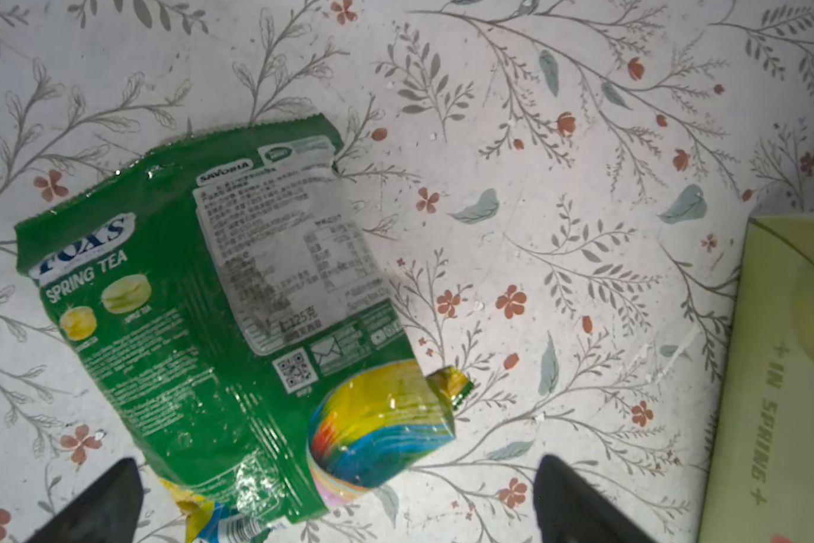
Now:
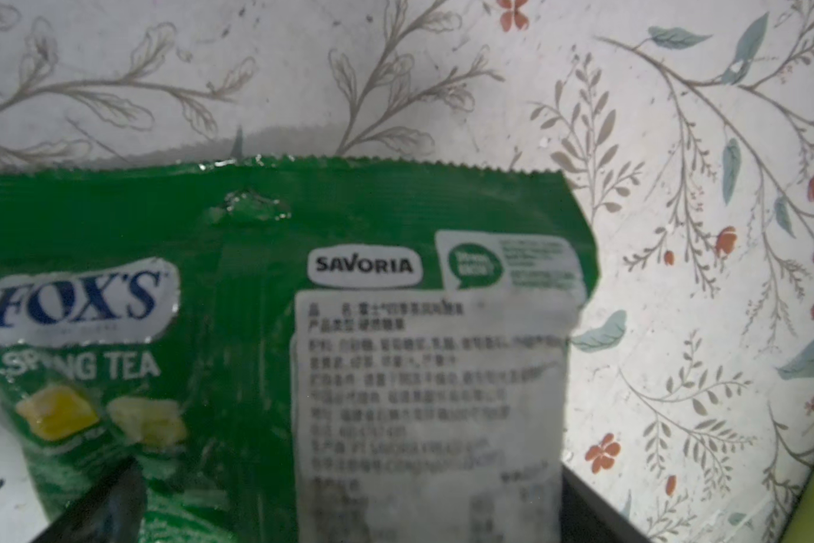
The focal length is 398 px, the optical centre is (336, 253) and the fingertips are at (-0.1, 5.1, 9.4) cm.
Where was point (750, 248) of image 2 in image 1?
[591, 124]
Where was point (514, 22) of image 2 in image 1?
[347, 18]
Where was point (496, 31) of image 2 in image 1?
[336, 26]
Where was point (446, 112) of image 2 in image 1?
[315, 81]
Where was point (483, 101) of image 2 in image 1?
[338, 70]
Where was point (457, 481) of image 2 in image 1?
[293, 231]
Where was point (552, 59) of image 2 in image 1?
[380, 33]
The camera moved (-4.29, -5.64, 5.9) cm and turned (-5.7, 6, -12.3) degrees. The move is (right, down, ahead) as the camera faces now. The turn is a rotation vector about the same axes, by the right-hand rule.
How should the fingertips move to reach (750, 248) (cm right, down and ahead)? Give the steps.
Match in image 1: (591, 124)
Lens distortion: small
Corrected for the turn = (591, 124) rotated by (5.7, -6, 12.3) degrees = (567, 141)
Shift in x = 567 - 750 = -183 px
Pixels from centre = 567 - 336 = 231 px
Depth = (focal length * move right - pixels from centre * move ahead) / shift = (398 * (-4.29) - 231 * 5.9) / (-183) = (-1707.42 - 1362.9) / (-183) = -3070.32 / (-183) = 16.8 cm
Right of the camera = (x - centre x) * depth / focal length = (750 - 336) * 16.8 / 398 = 17.5 cm
Down from the camera = (y - centre y) * depth / focal length = (248 - 253) * 16.8 / 398 = -0.2 cm
Offset = (right, down, depth) - fingertips = (17.5, -0.2, 16.8) - (-0.1, 5.1, 9.4) = (17.6, -5.3, 7.4) cm
If I closed now, would that point be between the fingertips? no
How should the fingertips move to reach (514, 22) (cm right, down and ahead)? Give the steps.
Match in image 1: (347, 18)
Lens distortion: small
Corrected for the turn = (347, 18) rotated by (5.7, -6, 12.3) degrees = (362, -34)
Shift in x = 362 - 514 = -152 px
Pixels from centre = 362 - 336 = 26 px
Depth = (focal length * move right - pixels from centre * move ahead) / shift = (398 * (-4.29) - 26 * 5.9) / (-152) = (-1707.42 - 153.4) / (-152) = -1860.82 / (-152) = 12.2 cm
Right of the camera ≈ 5.5 cm
Down from the camera ≈ -6.6 cm
Offset = (right, down, depth) - fingertips = (5.5, -6.6, 12.2) - (-0.1, 5.1, 9.4) = (5.6, -11.7, 2.8) cm
If I closed now, would that point be between the fingertips? no
